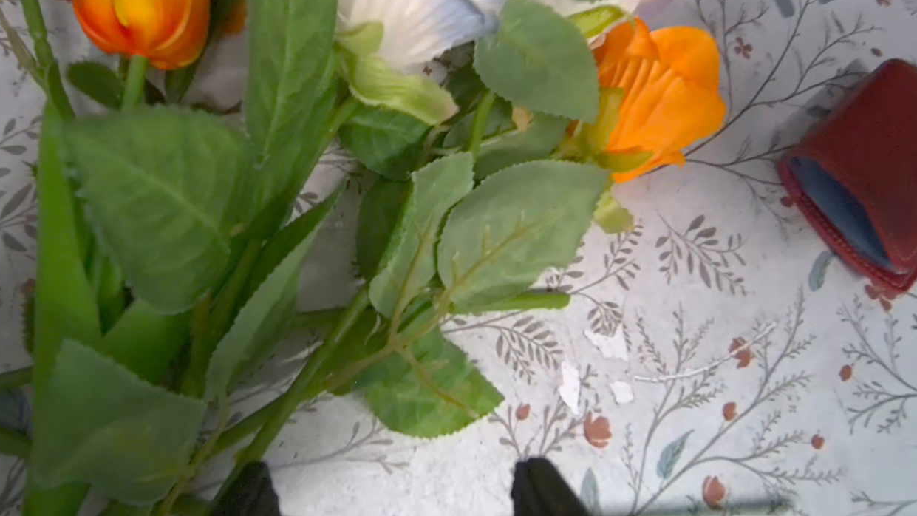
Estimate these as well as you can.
> If you covered the right half of this photo with your hand, would most of the red wallet still be visible?
no
> Cutting the print down the middle and keeping only the left piece, would you still have most of the red wallet?
no
